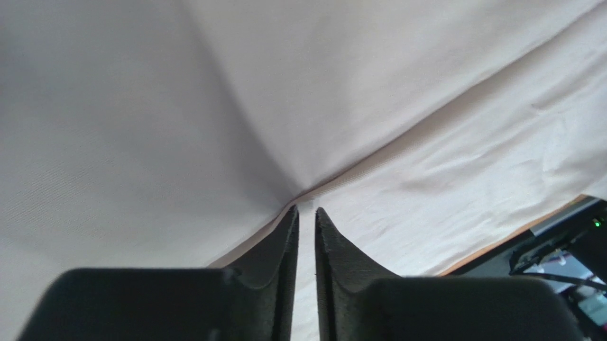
the beige cloth located at (x=178, y=107) observed depth: 4 inches
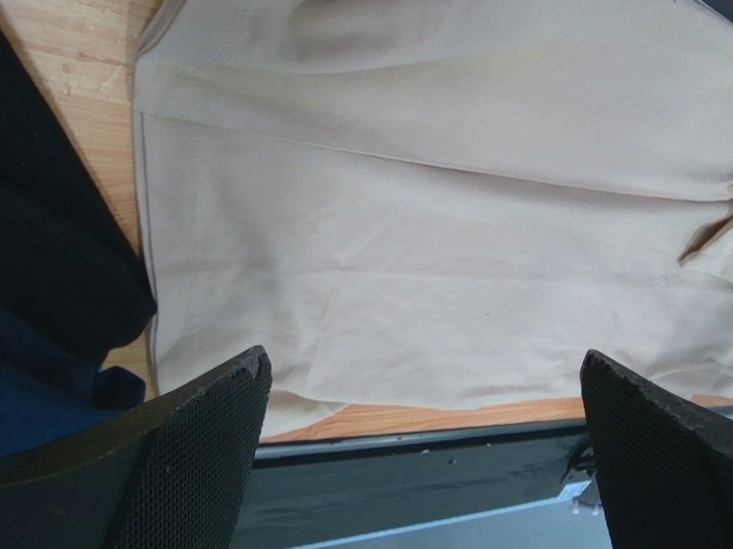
the spot at pixel (x=556, y=231) observed depth: 15 inches
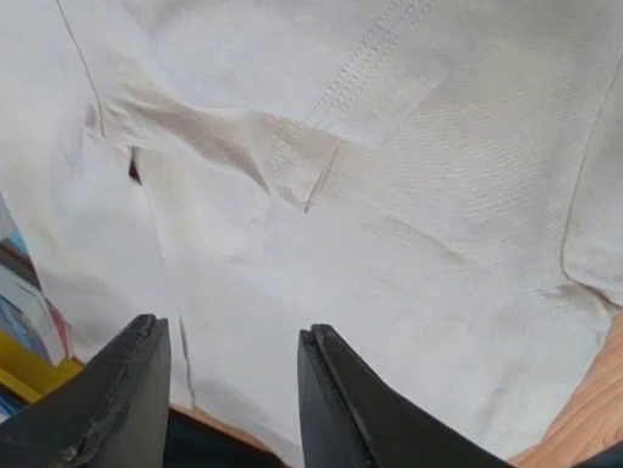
the beige t-shirt located at (x=416, y=64) observed depth: 8 inches
